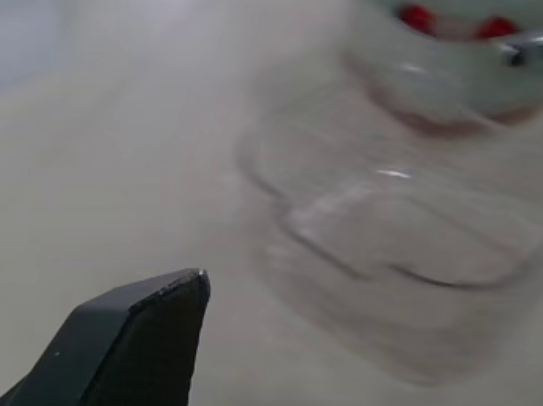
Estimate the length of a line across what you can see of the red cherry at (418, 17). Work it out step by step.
Actual size ≈ 3.1 cm
Edge pixels: (401, 9), (435, 26)
Size in the image = √((435 − 401)² + (26 − 9)²) = 38 px
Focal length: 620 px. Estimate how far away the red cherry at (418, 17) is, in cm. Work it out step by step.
Distance = focal length × actual size / size in the image = 620 × 3.1 / 38 = 50.6 cm
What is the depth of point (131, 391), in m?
0.070
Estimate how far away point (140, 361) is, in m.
0.073
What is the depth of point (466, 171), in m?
0.422
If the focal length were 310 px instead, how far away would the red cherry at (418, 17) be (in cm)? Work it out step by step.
Distance = focal length × actual size / size in the image = 310 × 3.1 / 38 = 25.3 cm
